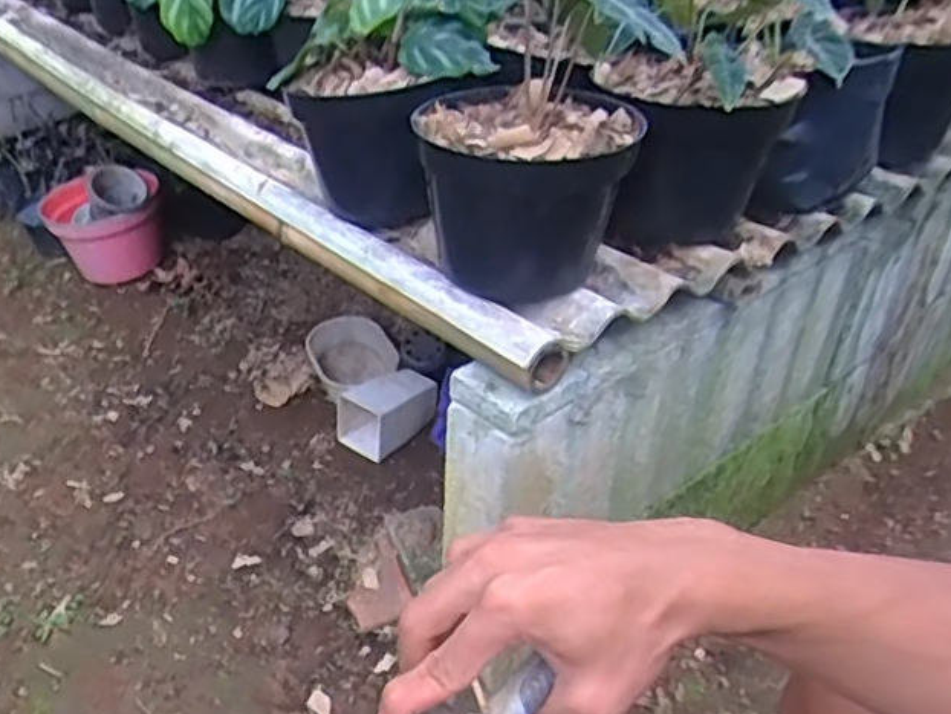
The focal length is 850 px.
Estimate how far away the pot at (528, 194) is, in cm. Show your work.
Opposite edges: (410, 125), (646, 125)
Real size ≈ 19.0 cm
Size in pixels = 646 - 410 = 236 px
Distance from the camera = focal length · real size / size in pixels = 850 · 19.0 / 236 = 68.4 cm
